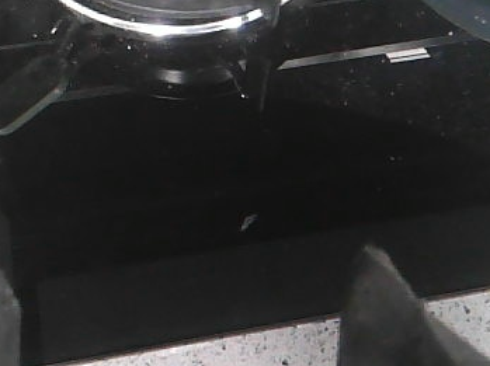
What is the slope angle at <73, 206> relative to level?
0 degrees.
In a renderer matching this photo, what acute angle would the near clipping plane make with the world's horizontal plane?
29 degrees.
